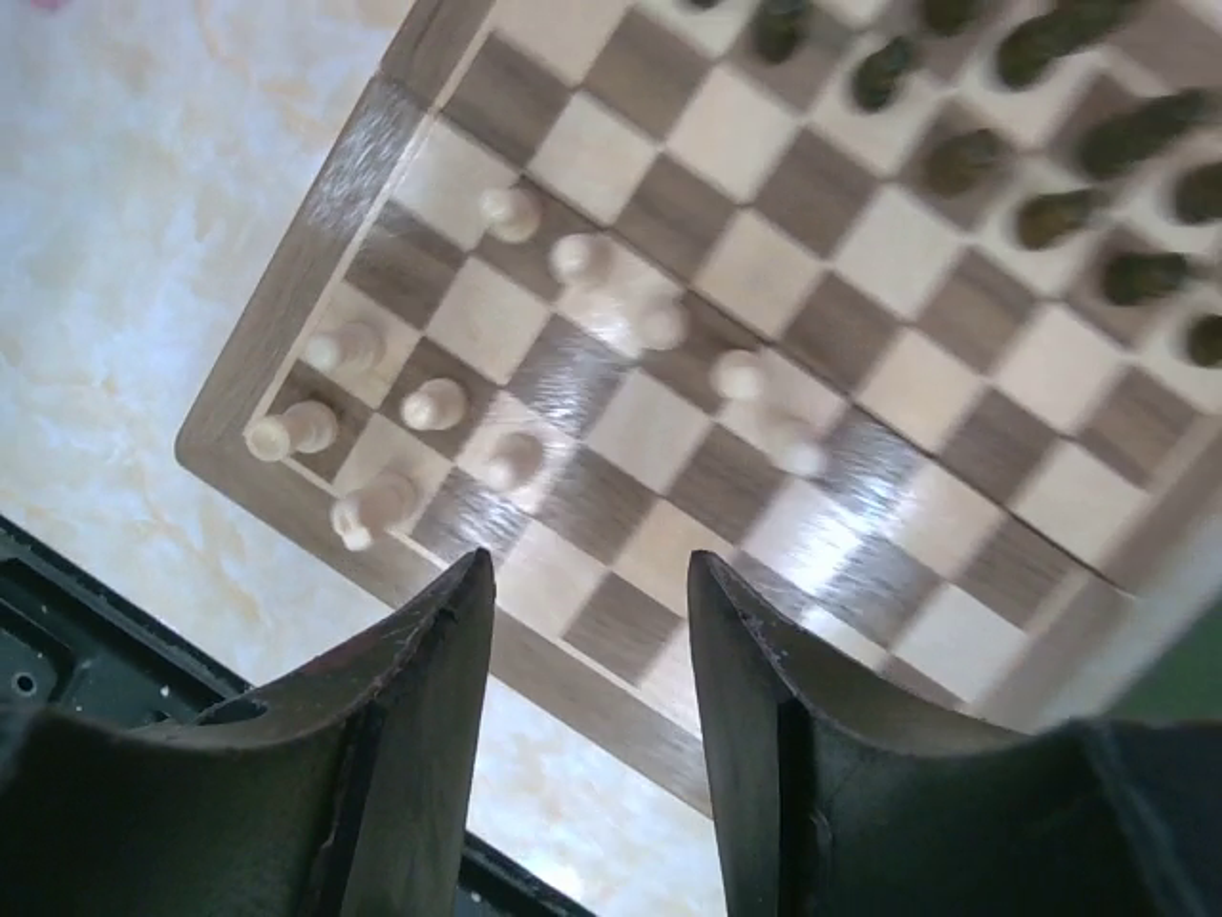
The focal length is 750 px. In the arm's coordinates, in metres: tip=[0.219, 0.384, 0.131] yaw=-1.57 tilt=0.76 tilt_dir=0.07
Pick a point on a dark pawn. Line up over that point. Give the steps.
Dark pawn: pixel (881, 75)
Spot straight below the gripper: (616, 493)
Gap right in the image: about 0.071 m
Gap up in the image: about 0.117 m
Image right, in the arm's axes = (cos(yaw), sin(yaw)) = (cos(-1.57), sin(-1.57)) = (0.001, -1.000)
Image up, in the arm's axes = (-sin(yaw), cos(yaw)) = (1.000, 0.001)
Move = gap right * image right + gap up * image up = 0.071 * (0.001, -1.000) + 0.117 * (1.000, 0.001) = (0.117, -0.071) m
Target = tip + move = (0.219, 0.384) + (0.117, -0.071) = (0.336, 0.313) m
Distance to move = sqrt(0.117^2 + (-0.071)^2) = 0.137 m
Lined up to begin with (within 0.02 m)? 0.137 >= 0.02, so no
